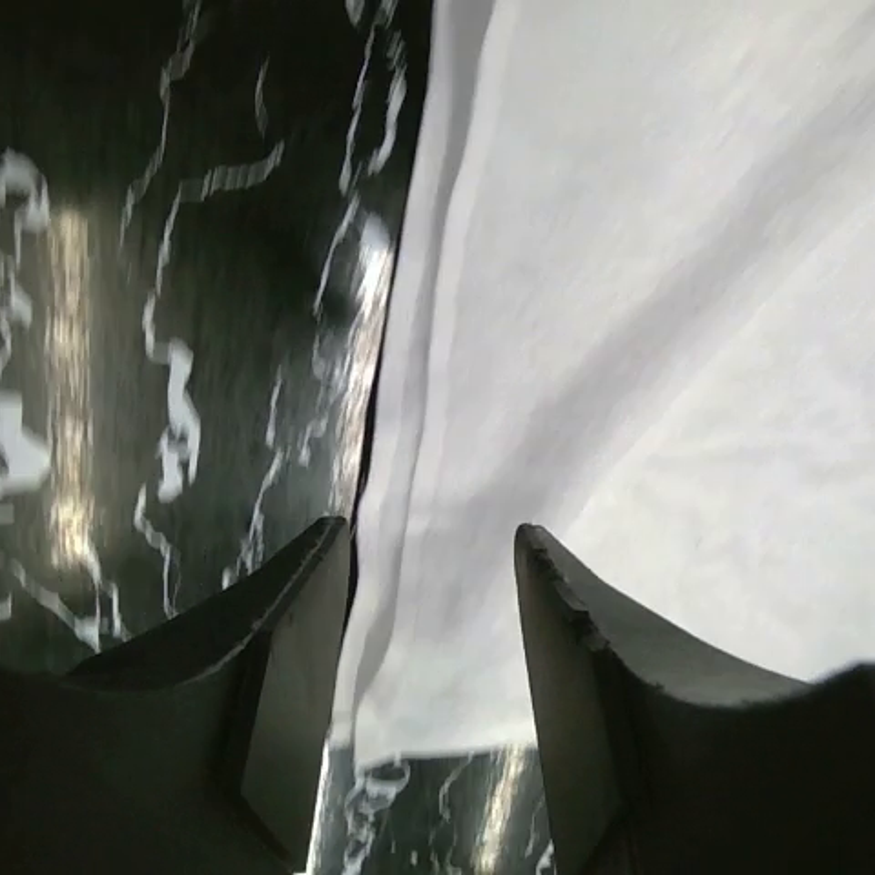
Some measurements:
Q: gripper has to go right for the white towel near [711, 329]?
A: yes
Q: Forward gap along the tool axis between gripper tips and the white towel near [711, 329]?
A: 12.6 centimetres
